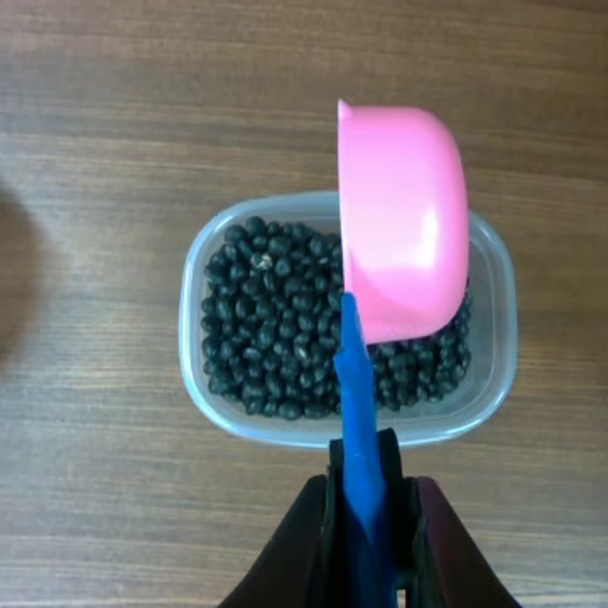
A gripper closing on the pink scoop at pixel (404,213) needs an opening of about 3.3 centimetres.
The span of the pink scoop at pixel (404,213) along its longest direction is 6.2 centimetres.
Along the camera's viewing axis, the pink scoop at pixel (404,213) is 13.7 centimetres out.
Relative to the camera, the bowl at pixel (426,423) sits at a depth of 26.1 centimetres.
